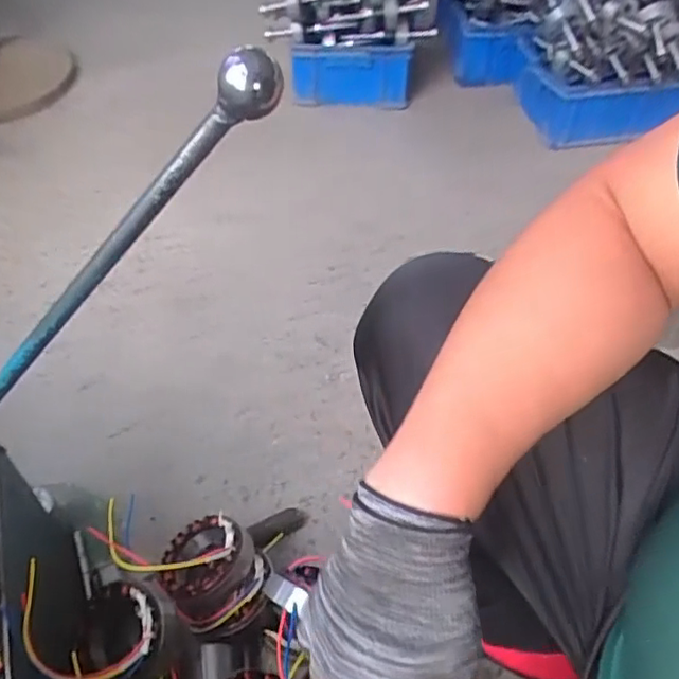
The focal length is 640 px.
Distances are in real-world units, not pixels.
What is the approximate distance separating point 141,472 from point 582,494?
66.1 cm

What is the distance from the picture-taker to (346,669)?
1.081 ft

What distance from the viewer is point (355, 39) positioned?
1584 millimetres

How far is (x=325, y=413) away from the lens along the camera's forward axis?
1.000 metres

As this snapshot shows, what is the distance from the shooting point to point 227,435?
0.967 meters

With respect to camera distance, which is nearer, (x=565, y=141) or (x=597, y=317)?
(x=597, y=317)

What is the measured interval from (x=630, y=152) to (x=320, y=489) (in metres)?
0.635

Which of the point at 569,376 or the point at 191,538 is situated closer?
the point at 569,376

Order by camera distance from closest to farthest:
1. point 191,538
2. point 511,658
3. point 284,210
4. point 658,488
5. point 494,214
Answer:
point 658,488, point 511,658, point 191,538, point 284,210, point 494,214

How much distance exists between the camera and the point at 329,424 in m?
0.983

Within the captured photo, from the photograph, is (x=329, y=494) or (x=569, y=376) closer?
(x=569, y=376)

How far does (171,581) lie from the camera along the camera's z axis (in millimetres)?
730

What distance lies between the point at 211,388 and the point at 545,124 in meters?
0.946

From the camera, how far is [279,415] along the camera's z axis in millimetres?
1000

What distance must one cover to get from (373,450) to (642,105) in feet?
3.395

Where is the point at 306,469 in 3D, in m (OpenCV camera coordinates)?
(-0.050, 0.198, 0.933)

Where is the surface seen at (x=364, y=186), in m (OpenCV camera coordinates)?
(0.051, -0.323, 1.454)

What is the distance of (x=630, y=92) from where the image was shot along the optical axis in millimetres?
1456

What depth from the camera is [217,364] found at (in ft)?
3.544

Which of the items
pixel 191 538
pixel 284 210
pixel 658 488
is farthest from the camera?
pixel 284 210

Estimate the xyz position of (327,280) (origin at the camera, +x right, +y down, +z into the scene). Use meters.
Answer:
(-0.025, -0.104, 1.228)

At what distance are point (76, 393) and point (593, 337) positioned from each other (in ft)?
2.761

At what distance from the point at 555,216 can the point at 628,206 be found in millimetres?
44
